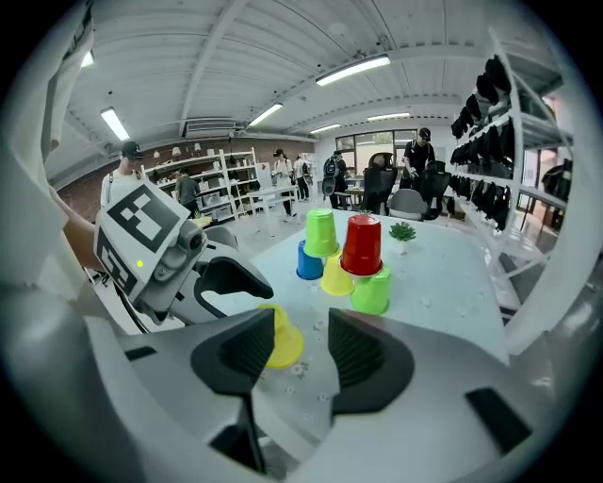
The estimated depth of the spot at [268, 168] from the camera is 439.2 cm.
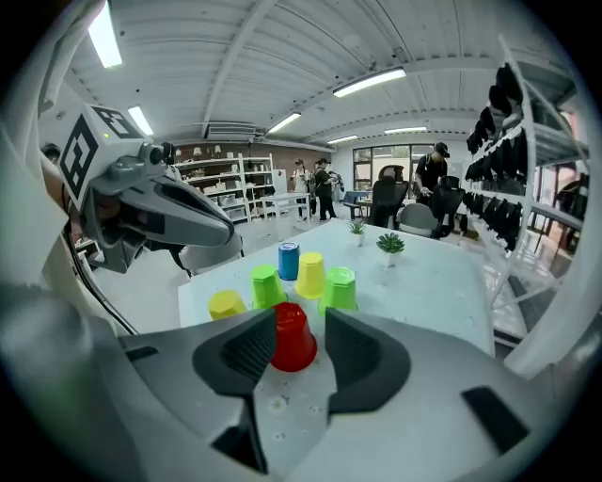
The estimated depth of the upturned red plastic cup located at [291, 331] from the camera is 13.1 cm.
